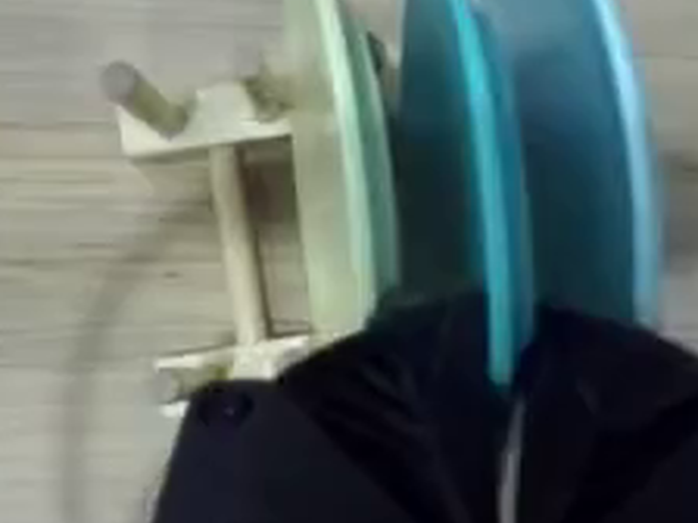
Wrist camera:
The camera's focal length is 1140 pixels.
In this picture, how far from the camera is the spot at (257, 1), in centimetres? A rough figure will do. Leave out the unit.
32
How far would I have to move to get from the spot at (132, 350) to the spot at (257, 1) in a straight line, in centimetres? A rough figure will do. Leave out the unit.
10
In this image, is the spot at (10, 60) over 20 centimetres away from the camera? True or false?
True.
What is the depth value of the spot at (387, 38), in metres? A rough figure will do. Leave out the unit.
0.32
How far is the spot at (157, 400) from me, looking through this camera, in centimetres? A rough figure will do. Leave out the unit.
31
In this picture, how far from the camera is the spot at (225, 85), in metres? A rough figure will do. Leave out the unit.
0.30
